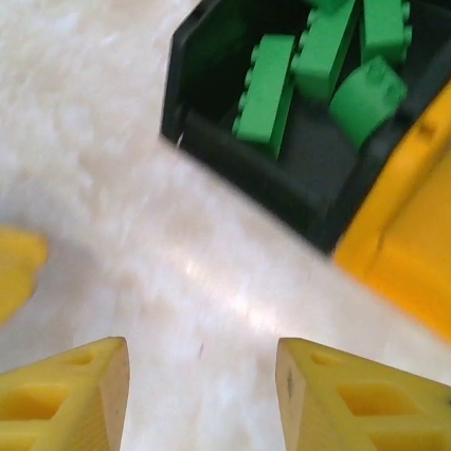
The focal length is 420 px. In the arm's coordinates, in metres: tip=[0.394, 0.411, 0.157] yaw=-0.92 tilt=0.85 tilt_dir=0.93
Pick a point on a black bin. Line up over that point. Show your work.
Black bin: pixel (253, 170)
Where the gripper would land: (282, 355)
Gap right in the picture: about -0.004 m
Gap up in the picture: about 0.089 m
Picture right, in the arm's axes = (cos(yaw), sin(yaw)) = (cos(-0.92), sin(-0.92)) = (0.606, -0.796)
Picture up, in the arm's axes = (-sin(yaw), cos(yaw)) = (0.796, 0.606)
Move = gap right * picture right + gap up * picture up = -0.004 * (0.606, -0.796) + 0.089 * (0.796, 0.606) = (0.068, 0.057) m
Goal = tip + move = (0.394, 0.411) + (0.068, 0.057) = (0.462, 0.468) m
Distance to move = sqrt(0.068^2 + 0.057^2) = 0.089 m
Lined up before the move (within 0.02 m)? 0.089 >= 0.02, so no
